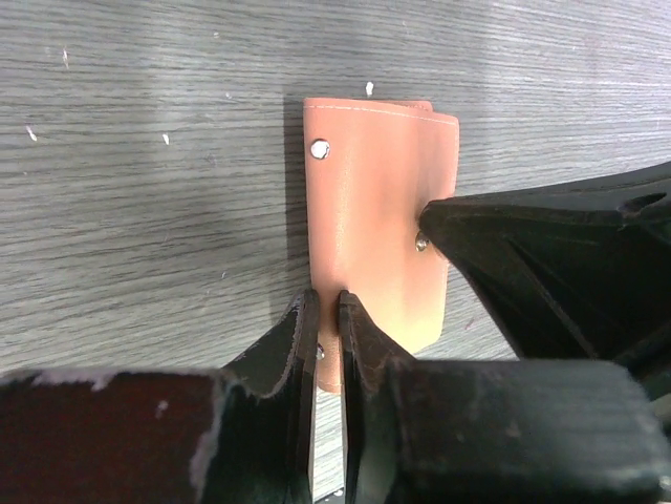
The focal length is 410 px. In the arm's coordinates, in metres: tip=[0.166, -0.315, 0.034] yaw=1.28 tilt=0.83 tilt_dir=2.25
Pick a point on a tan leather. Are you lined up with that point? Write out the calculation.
Tan leather: at (390, 163)
Going straight down, the gripper lands at: (324, 303)
Error right in the image ≈ 0.024 m
Error up in the image ≈ 0.050 m
Image right, in the arm's axes = (cos(yaw), sin(yaw)) = (cos(1.28), sin(1.28)) = (0.287, 0.958)
Image up, in the arm's axes = (-sin(yaw), cos(yaw)) = (-0.958, 0.287)
Move = error right × image right + error up × image up = 0.024 × (0.287, 0.958) + 0.050 × (-0.958, 0.287) = (-0.041, 0.037) m
Goal = tip + move = (0.166, -0.315) + (-0.041, 0.037) = (0.125, -0.278) m
Length of the move = √((-0.041)² + 0.037²) = 0.055 m
Lined up (within 0.02 m)? 0.055 ≥ 0.02, so no
